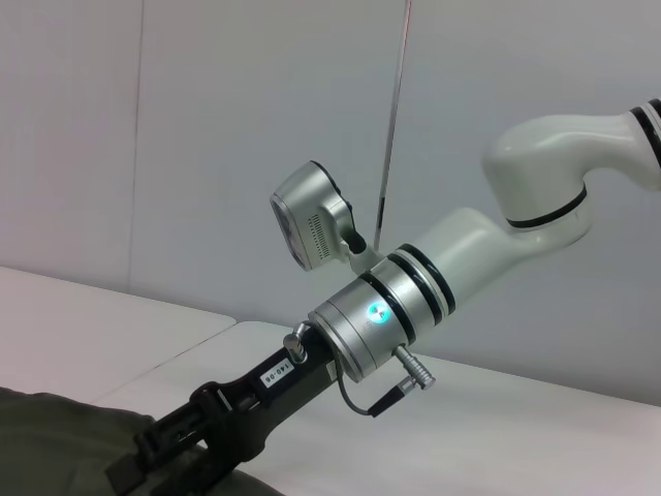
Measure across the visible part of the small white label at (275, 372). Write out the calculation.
Real size ≈ 2.3 cm
Endpoints: (263, 383), (290, 362)
Size in pixels = √((290 - 263)² + (383 - 362)²) = 34 px
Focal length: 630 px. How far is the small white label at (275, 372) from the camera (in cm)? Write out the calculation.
Depth = focal length · real size / size in pixels = 630 · 2.3 / 34 = 42.6 cm
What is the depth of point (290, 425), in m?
0.590
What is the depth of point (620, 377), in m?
0.773
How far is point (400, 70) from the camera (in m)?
0.792
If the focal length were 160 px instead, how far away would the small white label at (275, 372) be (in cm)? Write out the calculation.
Depth = focal length · real size / size in pixels = 160 · 2.3 / 34 = 10.8 cm
